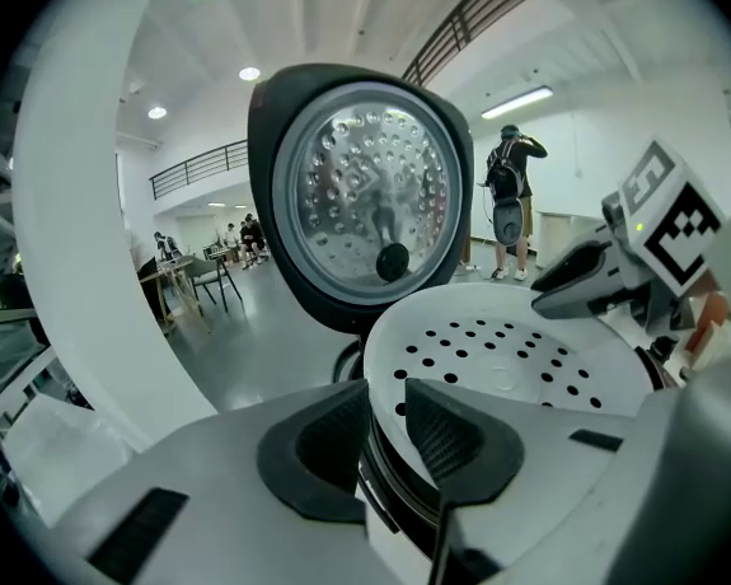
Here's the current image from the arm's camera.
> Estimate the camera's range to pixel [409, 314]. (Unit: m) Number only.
0.184
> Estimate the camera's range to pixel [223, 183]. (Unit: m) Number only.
4.268
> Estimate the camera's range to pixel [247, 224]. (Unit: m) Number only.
4.293
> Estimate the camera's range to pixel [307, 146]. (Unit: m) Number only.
0.124
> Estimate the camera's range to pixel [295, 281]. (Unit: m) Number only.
0.153
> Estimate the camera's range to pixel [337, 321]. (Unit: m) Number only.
0.191
